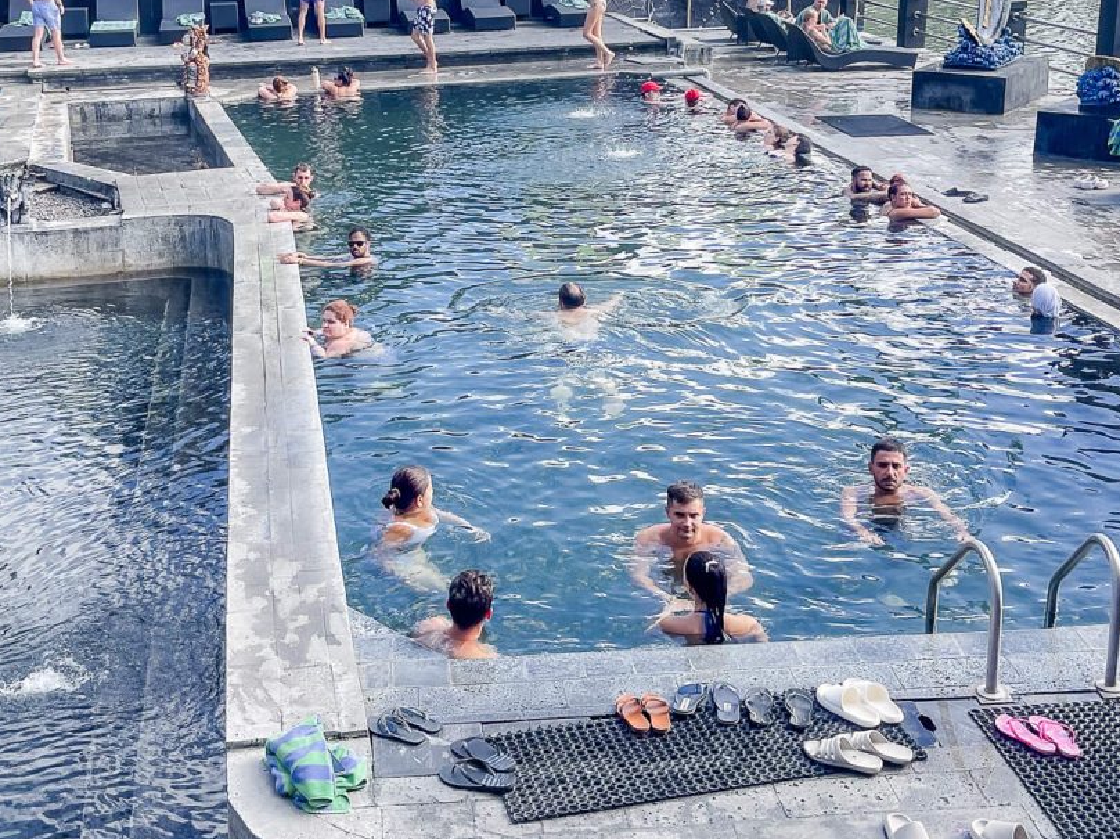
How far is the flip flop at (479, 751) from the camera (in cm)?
584.4
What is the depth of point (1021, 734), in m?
5.88
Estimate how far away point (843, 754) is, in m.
5.77
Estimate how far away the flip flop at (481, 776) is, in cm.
568.4
